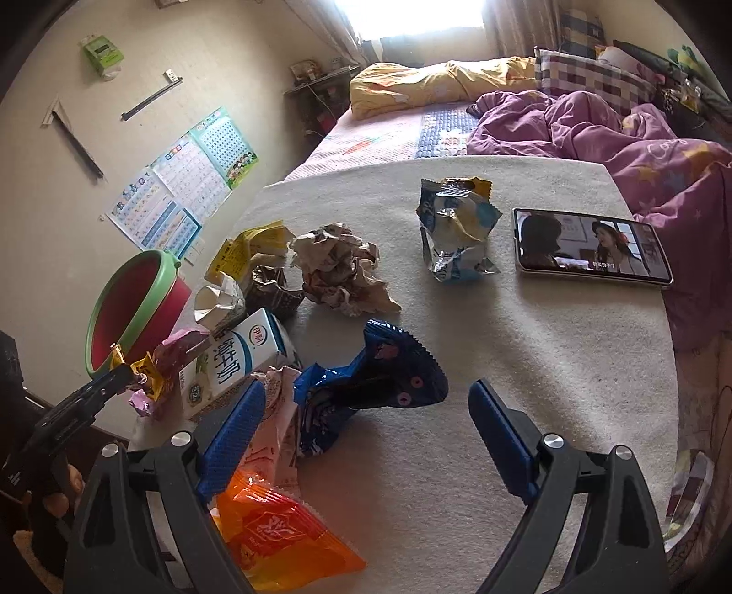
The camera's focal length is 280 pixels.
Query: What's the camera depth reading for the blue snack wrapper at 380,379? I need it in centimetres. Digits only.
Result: 14.9
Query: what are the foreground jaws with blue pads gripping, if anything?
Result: Nothing, jaws are open
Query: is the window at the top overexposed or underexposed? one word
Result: Overexposed
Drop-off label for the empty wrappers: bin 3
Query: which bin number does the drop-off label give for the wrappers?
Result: The label says bin 3.
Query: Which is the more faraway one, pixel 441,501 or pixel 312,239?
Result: pixel 312,239
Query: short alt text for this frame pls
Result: Gripper over a littered bedroom table
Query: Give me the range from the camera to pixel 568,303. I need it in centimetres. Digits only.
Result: 17.0
